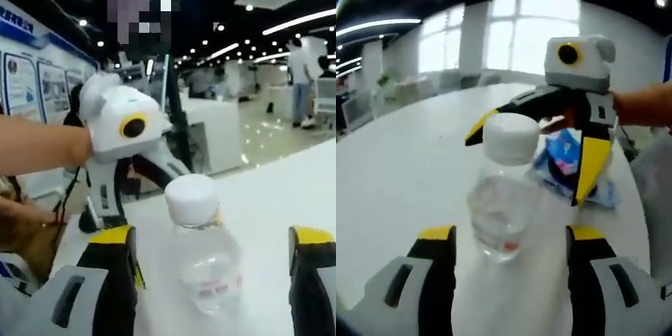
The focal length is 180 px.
* **the bottle at <200, 256>/the point at <108, 263> closer to camera:** The point at <108, 263>.
* **camera-nearest of the point at <241, 70> and the point at <81, 44>:** The point at <81, 44>.
* **greater camera distance (the point at <204, 84>, the point at <256, 140>):** The point at <204, 84>.
* **lens-to-point at <245, 62> distance:** 13.1 ft.
* **the point at <297, 253> range from camera:** 0.2 ft.
* **3D distance between the point at <241, 70> and the bottle at <200, 256>:** 17.0 ft.
